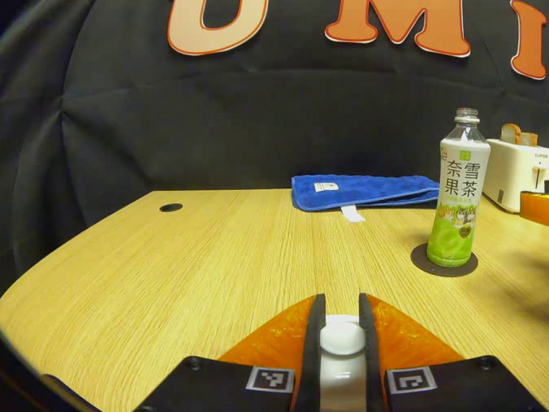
**Is it the case that the point at (505, 153) lies farther from the camera than the point at (399, 142)? Write 1 for yes and 0 for no.**
0

**Give the depth of the point at (477, 333) relative to the camera. (Unit: millimeters) A rough figure will do.**
157mm.

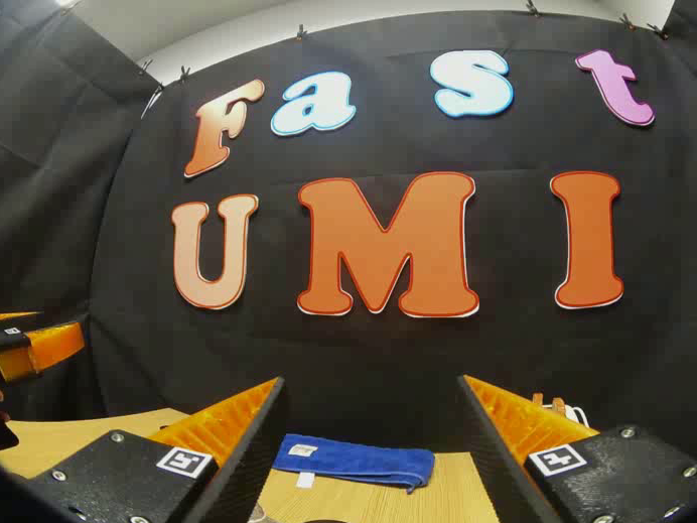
**Give the depth of the point at (268, 421) relative to the camera. (Unit: millimeters) A rough figure will do.**
111mm.

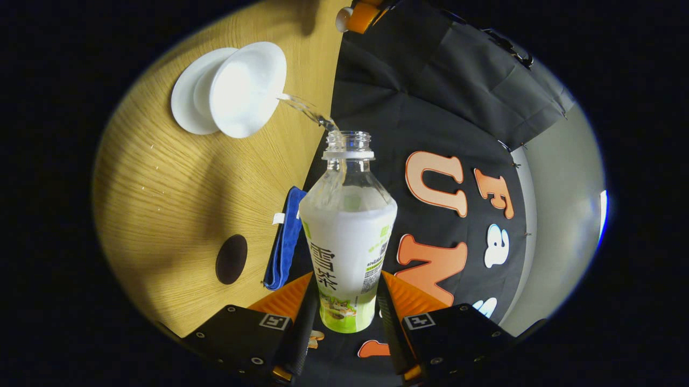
**Give the depth of the point at (428, 214) relative to the camera. (Unit: millimeters) A rough figure will do.**
573mm.

